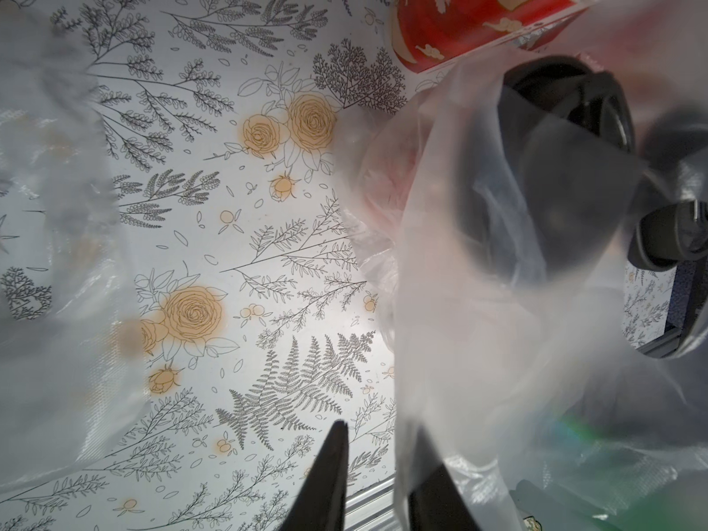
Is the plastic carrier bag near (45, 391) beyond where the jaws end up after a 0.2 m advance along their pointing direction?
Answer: no
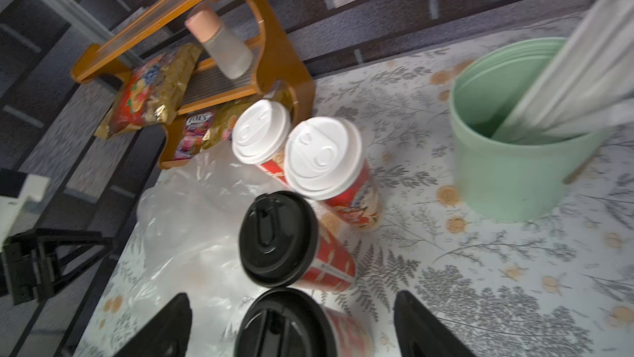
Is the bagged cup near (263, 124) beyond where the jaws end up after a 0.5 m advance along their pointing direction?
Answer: no
